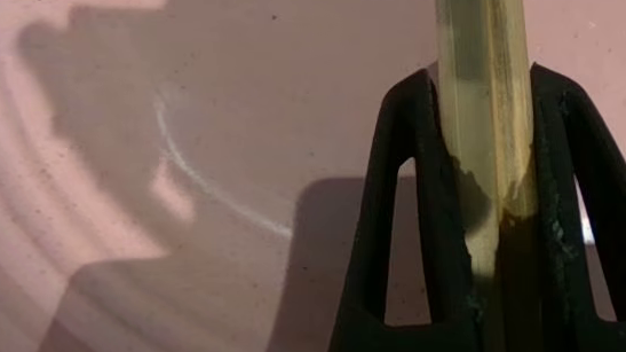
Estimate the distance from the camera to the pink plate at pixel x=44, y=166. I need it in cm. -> 14.9 centimetres.
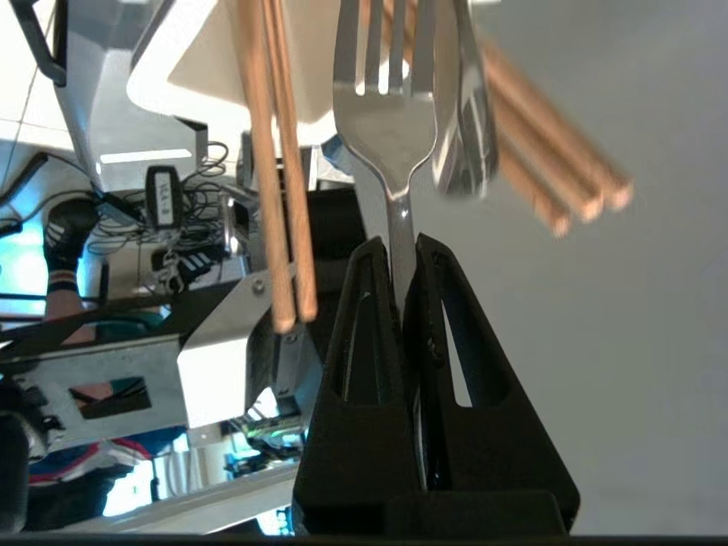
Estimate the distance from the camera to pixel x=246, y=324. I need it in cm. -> 37.5 centimetres.
